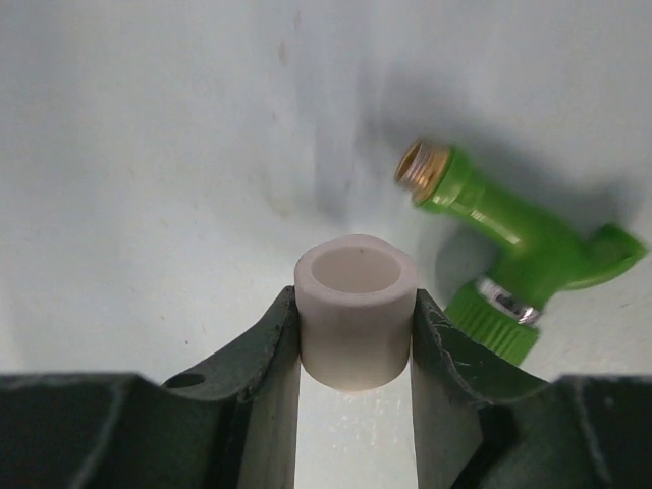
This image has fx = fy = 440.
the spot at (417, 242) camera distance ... 19 centimetres
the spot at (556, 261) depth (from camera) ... 16 centimetres
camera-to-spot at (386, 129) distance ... 17 centimetres
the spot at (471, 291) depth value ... 18 centimetres
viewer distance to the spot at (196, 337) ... 22 centimetres
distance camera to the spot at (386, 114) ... 17 centimetres
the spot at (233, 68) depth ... 17 centimetres
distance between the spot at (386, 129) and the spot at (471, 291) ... 7 centimetres
